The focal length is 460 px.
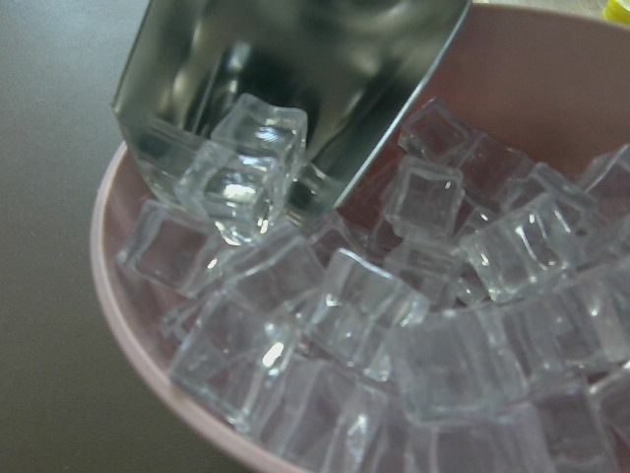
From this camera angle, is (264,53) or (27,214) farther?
(27,214)

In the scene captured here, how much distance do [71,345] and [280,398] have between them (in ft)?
0.40

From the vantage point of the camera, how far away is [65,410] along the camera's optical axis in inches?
6.99

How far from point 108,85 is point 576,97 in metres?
0.27

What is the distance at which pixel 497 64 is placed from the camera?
0.20 m

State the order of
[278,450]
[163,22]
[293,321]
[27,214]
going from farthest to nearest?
[27,214], [163,22], [293,321], [278,450]

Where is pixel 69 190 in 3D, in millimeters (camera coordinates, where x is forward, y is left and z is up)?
(242, 130, 26)

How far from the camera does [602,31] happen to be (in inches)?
7.04

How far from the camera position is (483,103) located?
0.706 feet

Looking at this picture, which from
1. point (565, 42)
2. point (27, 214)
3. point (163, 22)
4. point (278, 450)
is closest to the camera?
point (278, 450)

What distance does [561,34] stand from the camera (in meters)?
0.19

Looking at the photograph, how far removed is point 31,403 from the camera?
178mm

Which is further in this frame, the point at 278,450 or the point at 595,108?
the point at 595,108

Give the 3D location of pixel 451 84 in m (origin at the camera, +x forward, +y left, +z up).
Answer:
(0.215, -0.064, 0.073)

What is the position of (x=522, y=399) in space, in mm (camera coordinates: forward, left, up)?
(128, -58, -45)

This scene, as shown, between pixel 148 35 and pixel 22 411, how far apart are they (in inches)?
5.82

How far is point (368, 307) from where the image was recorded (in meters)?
0.14

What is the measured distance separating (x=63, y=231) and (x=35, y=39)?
17.8 cm

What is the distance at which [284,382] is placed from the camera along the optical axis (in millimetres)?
118

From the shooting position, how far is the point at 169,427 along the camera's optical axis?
0.582 feet

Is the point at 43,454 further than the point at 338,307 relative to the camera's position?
Yes
